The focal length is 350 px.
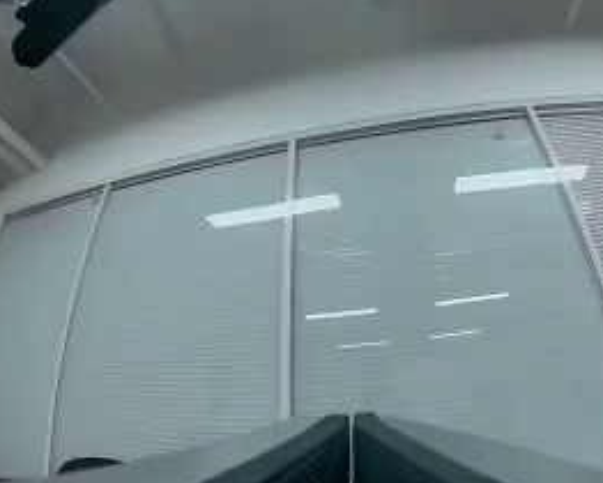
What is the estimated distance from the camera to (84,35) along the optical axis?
218.9 centimetres

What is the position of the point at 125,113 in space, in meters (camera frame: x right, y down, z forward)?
(-1.152, -0.820, 2.117)

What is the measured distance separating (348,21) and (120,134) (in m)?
1.573

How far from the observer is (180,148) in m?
1.759

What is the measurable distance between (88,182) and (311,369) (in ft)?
5.413

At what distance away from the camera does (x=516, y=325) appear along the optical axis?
0.942 m

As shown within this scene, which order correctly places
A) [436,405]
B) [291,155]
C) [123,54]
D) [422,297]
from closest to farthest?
[436,405], [422,297], [291,155], [123,54]

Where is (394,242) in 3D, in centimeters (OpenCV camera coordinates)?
(32.9, 0.4, 119.9)

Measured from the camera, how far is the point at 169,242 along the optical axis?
1.492 m

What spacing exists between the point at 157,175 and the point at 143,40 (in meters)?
1.293

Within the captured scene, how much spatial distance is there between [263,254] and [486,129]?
3.496 ft

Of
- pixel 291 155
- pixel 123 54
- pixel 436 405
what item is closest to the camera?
pixel 436 405

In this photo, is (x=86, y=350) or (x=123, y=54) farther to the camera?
(x=123, y=54)

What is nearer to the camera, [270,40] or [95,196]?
[95,196]

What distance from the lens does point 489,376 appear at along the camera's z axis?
2.966ft

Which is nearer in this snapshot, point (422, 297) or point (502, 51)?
point (422, 297)

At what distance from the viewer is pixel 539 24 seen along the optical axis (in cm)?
157.6

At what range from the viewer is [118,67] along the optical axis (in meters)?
2.401

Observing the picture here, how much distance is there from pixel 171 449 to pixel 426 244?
1.139 m

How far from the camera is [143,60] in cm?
236.9

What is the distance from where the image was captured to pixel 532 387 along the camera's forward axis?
0.845 metres

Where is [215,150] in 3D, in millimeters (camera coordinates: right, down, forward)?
(-418, -435, 1649)

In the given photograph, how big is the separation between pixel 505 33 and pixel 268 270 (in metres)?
1.830
